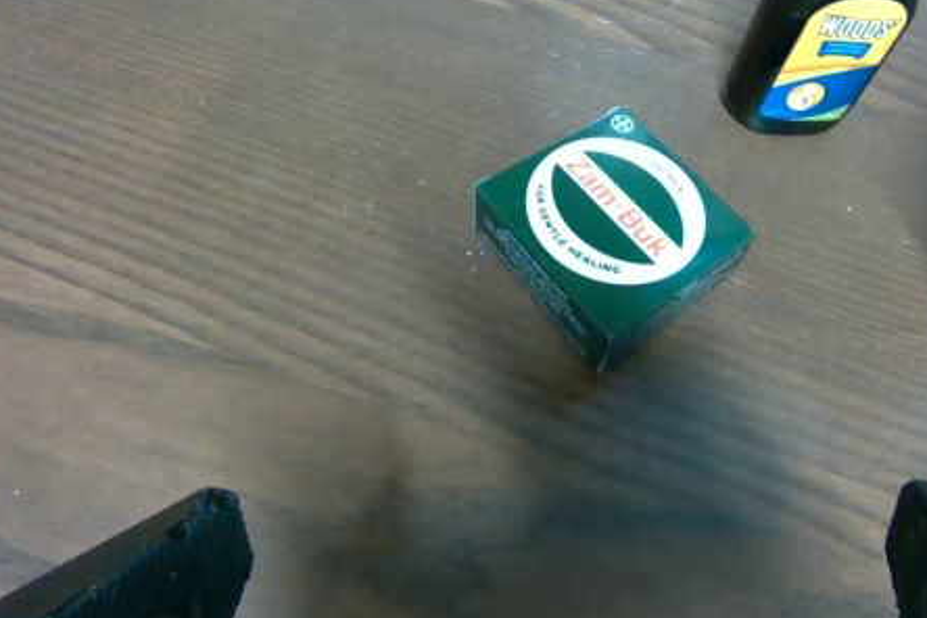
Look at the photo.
<question>which way to nudge the arm for the small dark bottle, left or right</question>
<answer>Looks like right.</answer>
<question>Along the direction of approach, how far does the small dark bottle lie ahead of the tips? Roughly is fine.</question>
<answer>17 centimetres along the approach axis.</answer>
<question>What's the range from the camera to the green Zam-Buk box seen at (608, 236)? Roughly is fine.</question>
<answer>20 centimetres or so.</answer>
<question>Does the hand have to go higher or lower in its camera image to point at the small dark bottle?</question>
<answer>Up, toward the small dark bottle.</answer>
<question>Need to know: does aligning with the green Zam-Buk box require a leftward move of the jaws? (Y/N)</question>
<answer>N</answer>
